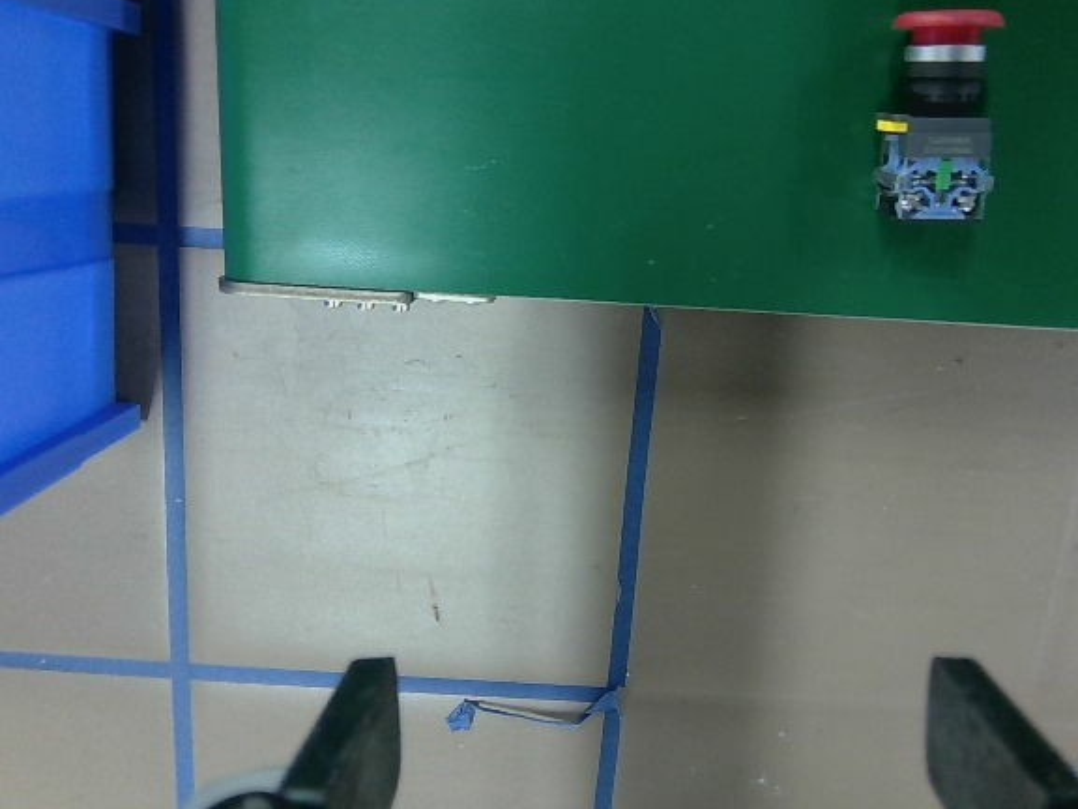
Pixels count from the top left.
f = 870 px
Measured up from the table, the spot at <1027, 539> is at 0 centimetres.
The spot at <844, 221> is 7 centimetres above the table.
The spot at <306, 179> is 7 centimetres above the table.
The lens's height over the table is 43 centimetres.
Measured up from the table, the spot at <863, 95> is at 7 centimetres.
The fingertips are 29 centimetres off the table.
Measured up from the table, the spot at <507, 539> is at 0 centimetres.
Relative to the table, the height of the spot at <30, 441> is 8 centimetres.
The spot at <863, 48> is 7 centimetres above the table.
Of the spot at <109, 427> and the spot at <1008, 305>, the spot at <109, 427> is lower.
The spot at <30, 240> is 8 centimetres above the table.
